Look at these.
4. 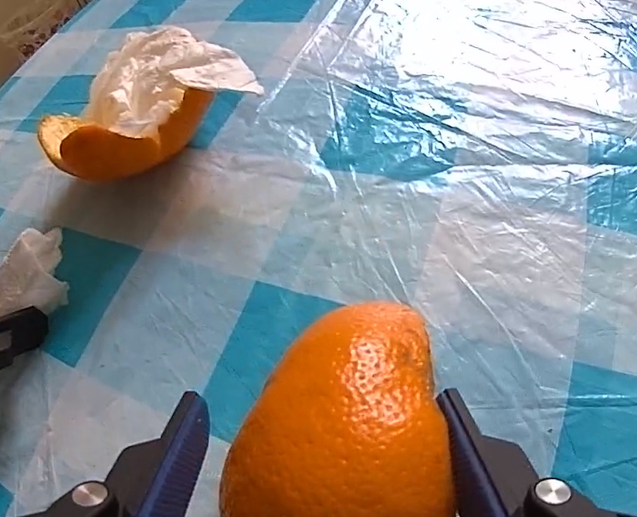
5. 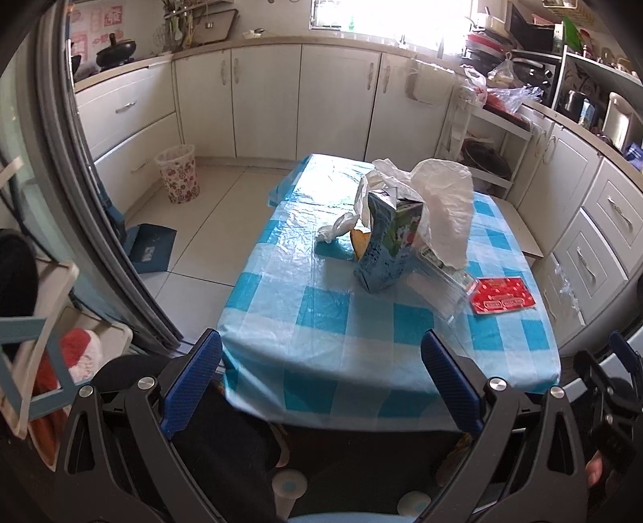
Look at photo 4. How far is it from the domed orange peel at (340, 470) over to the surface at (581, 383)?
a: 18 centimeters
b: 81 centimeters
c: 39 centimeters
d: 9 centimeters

d

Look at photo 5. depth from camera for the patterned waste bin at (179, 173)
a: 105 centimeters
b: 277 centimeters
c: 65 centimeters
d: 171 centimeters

a

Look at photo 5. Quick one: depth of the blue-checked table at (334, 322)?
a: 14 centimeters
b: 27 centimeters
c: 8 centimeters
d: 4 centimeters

b

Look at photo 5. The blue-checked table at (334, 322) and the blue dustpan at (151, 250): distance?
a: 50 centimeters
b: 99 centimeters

b

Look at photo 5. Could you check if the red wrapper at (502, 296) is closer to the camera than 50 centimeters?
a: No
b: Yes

b

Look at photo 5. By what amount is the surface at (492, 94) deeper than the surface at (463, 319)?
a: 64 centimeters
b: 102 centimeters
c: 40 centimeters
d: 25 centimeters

c

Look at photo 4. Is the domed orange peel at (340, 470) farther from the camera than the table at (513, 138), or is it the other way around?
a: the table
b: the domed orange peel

a

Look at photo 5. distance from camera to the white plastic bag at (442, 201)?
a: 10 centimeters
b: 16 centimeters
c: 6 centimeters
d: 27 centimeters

d

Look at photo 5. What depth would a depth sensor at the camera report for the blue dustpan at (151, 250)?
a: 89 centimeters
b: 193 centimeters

a

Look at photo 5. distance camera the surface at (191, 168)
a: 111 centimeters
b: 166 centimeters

a

